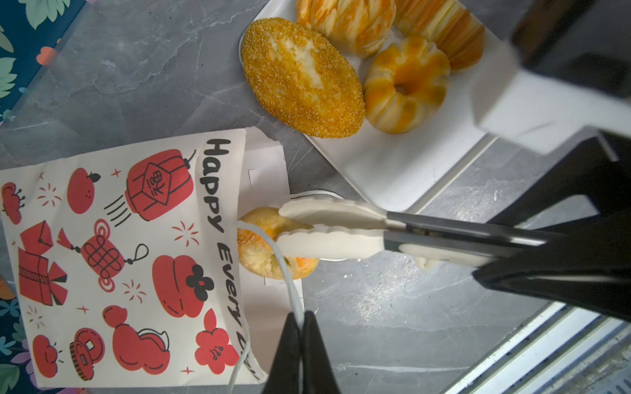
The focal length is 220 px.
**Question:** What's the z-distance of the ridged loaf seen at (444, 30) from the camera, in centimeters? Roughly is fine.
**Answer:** 24 cm

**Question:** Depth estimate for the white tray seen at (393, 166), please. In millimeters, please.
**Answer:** 276 mm

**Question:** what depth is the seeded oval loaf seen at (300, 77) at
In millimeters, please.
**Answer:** 224 mm

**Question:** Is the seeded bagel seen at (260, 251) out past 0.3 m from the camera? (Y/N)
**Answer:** N

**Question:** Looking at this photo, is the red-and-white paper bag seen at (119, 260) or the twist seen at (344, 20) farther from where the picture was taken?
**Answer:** the twist

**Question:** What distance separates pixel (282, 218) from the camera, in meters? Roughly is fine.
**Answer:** 0.20 m

